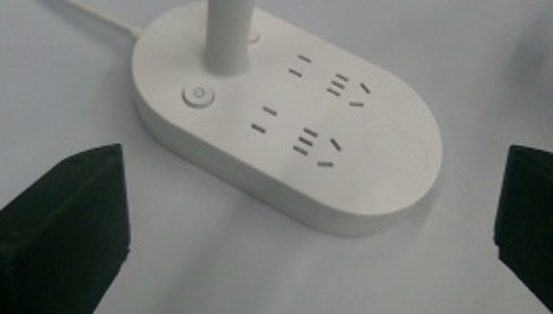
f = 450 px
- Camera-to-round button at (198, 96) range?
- 9.2 inches.
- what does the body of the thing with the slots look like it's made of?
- smooth plastic
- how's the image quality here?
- a bit soft and dim
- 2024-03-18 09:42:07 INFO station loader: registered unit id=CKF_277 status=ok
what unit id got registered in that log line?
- CKF_277
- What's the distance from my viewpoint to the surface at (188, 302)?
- Around 8.4 inches.
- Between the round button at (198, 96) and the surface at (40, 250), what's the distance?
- Straight line: 6.8 inches.
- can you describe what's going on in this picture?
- a white oval power strip with an upright post sits on a plain pale surface, with a power button and two groups of outlet slots on top. a cord runs off toward the upper left. two dark gripper fingers come in from the left and right edges, and nothing is plugged into the outlets.
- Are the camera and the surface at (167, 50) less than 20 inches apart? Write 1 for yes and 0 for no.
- 1
